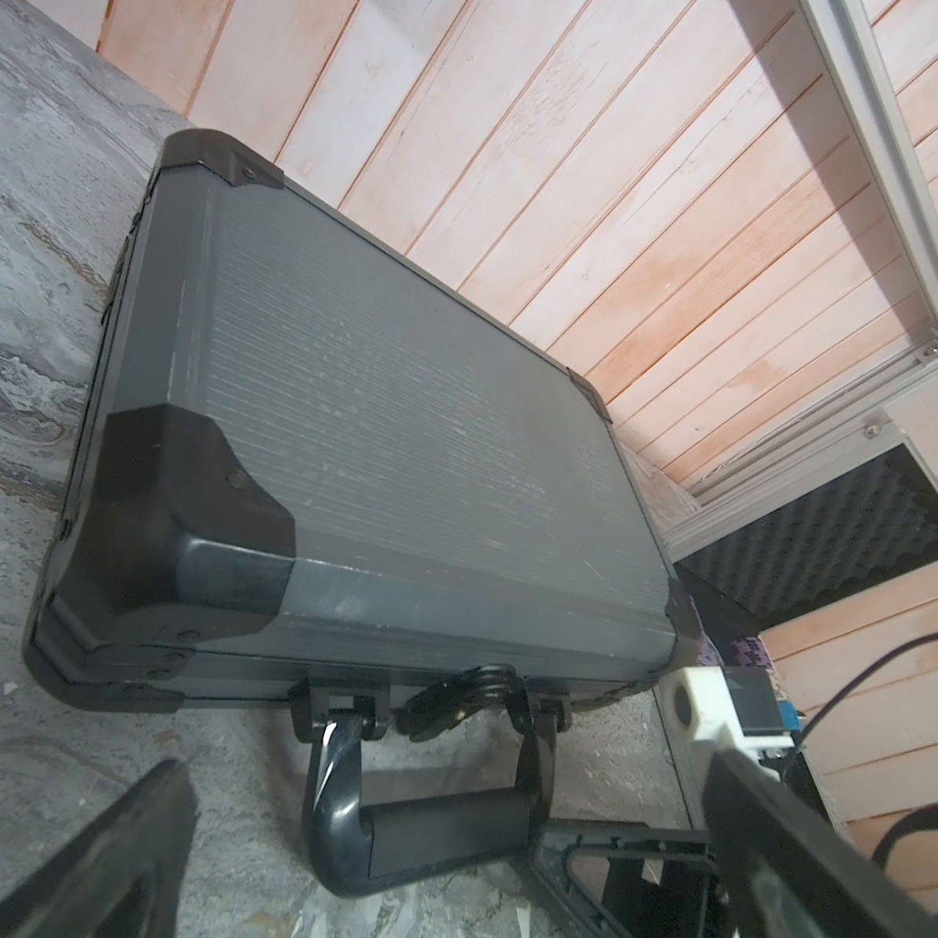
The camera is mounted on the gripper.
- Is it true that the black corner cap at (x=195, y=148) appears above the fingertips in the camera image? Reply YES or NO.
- YES.
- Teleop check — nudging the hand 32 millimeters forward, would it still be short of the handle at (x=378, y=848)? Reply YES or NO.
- YES.
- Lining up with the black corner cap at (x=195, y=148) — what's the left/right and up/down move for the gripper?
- 102 millimeters to the left, then 104 millimeters up.
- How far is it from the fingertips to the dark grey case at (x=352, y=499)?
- 92 millimeters.
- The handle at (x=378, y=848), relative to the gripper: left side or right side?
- Left.
